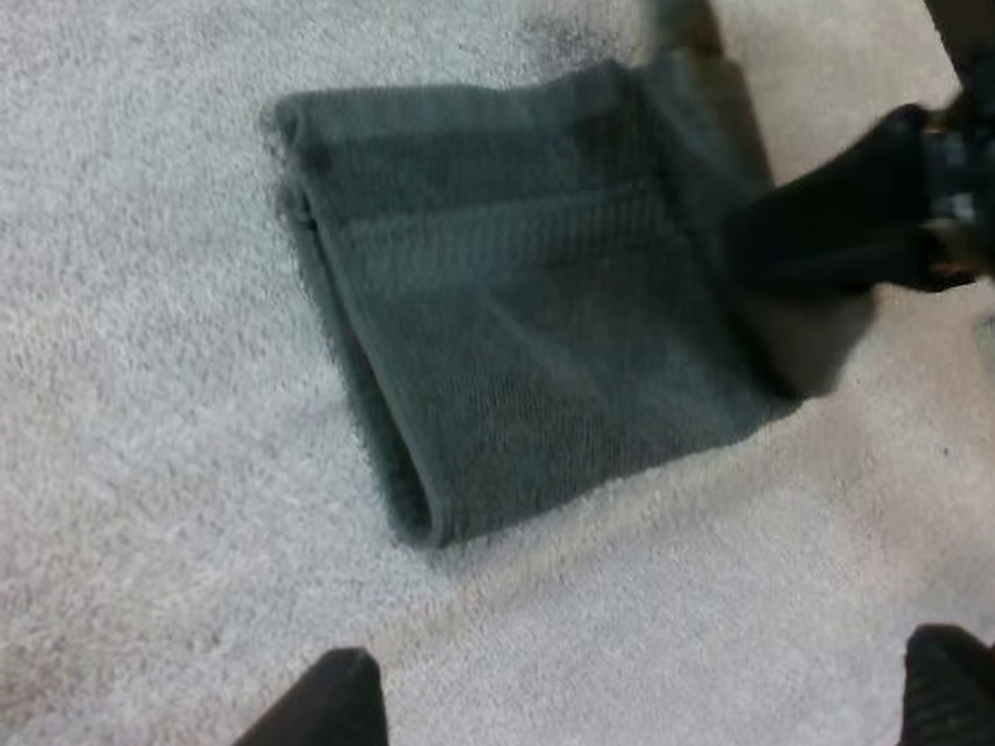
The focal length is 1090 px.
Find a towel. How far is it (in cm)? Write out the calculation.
Location: (544, 341)
Edges: (501, 91), (599, 483)
Size in the image = √((599 − 501)² + (483 − 91)²) = 404 px
Real size ≈ 12.5 cm
Distance from the camera = focal length × real size / size in the image = 1090 × 12.5 / 404 = 33.7 cm
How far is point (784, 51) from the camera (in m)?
0.472
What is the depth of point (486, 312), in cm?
31.4
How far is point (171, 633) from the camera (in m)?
0.246
